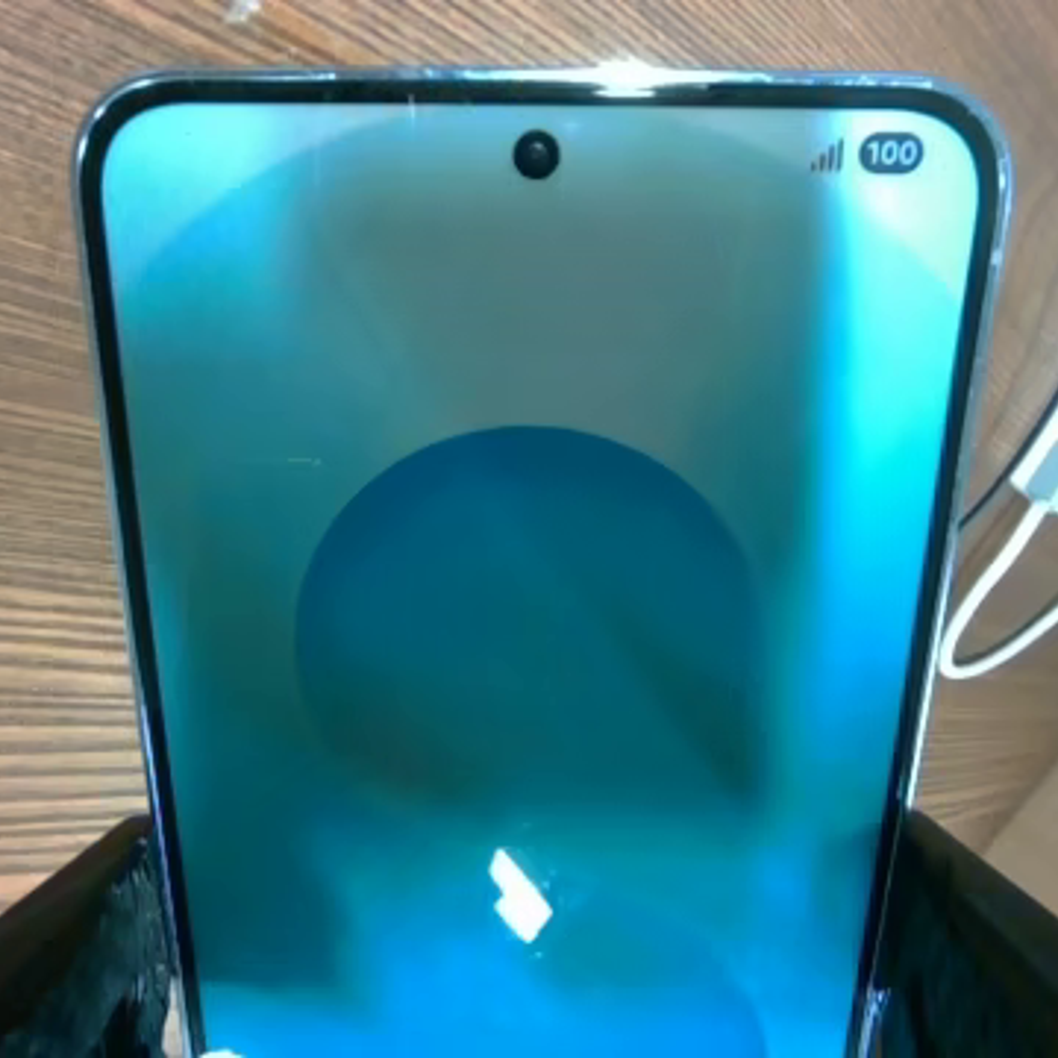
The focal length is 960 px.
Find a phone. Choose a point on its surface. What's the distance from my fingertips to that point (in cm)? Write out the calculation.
Where the fingertips would meet: pixel (515, 868), depth ≈ 9.5 cm
Phone: pixel (539, 321), depth ≈ 7.4 cm
Ahead = object depth - fingertip depth = 7.4 - 9.5 = -2.1 cm
Right of the fingertips ≈ 0.2 cm
Down from the fingertips ≈ -5.0 cm
Distance = sqrt(ahead^2 + right^2 + down^2) = sqrt((-2.1)^2 + 0.2^2 + (-5.0)^2) = 5.4 cm
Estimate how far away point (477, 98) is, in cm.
7.0
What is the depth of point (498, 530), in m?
0.079
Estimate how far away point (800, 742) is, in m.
0.086
